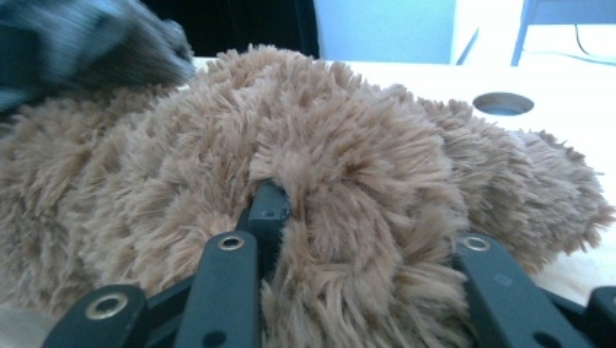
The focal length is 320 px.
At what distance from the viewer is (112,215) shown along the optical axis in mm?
102

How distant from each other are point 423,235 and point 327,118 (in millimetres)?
38

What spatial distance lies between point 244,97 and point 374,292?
6.4 cm

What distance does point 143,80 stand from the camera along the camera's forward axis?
0.481 feet

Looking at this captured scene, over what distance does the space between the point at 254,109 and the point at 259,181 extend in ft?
0.072

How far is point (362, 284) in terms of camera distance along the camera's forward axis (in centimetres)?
7.0

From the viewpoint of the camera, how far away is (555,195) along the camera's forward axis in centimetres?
9.1

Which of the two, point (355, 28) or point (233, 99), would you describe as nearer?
point (233, 99)

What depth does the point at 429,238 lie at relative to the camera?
7.3 cm

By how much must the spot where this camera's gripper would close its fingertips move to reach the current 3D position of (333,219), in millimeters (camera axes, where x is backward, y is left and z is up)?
(36, 2, -5)

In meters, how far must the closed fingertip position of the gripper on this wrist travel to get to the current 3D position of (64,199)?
0.098

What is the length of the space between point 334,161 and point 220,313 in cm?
4.4

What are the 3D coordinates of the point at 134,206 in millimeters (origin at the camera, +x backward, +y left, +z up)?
(-95, 52, -10)

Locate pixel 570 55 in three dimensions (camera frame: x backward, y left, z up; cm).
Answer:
(-157.1, -131.8, 59.2)

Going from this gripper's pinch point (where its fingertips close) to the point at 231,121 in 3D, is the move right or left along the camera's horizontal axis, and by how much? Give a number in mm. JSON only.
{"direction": "left", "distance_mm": 31}

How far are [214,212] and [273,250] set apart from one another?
2.3 centimetres

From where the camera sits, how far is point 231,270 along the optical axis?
0.210ft

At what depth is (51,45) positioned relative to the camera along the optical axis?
0.432 ft

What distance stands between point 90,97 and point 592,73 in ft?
1.346

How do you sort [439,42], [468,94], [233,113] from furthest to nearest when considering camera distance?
[439,42] → [468,94] → [233,113]

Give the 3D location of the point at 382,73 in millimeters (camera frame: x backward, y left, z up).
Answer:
(-386, -93, 123)

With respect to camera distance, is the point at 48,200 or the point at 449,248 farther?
the point at 48,200

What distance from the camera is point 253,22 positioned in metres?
1.414

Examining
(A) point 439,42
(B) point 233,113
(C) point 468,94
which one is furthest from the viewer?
(A) point 439,42

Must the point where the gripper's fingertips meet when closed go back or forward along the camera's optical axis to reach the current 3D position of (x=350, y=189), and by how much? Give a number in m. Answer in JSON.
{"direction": "back", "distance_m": 0.034}

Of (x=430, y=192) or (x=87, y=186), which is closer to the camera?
(x=430, y=192)

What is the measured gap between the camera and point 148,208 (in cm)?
9.4
